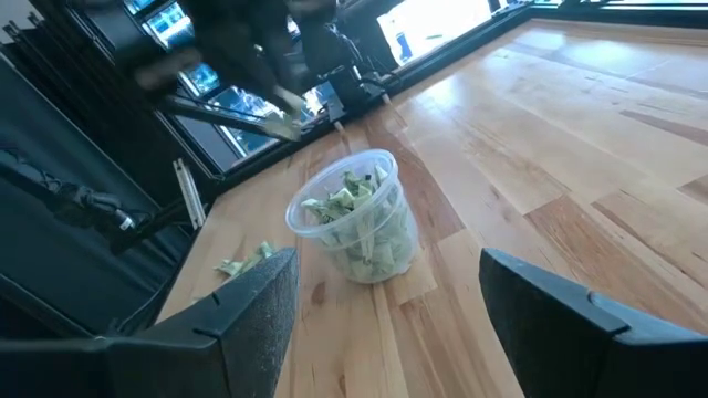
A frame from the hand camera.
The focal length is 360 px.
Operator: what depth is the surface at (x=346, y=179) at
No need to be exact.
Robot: 313 mm
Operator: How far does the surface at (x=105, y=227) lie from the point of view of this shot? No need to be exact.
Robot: 732 mm
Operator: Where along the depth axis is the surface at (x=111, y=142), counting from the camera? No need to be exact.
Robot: 1711 mm
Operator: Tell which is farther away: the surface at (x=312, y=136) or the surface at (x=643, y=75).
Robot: the surface at (x=312, y=136)
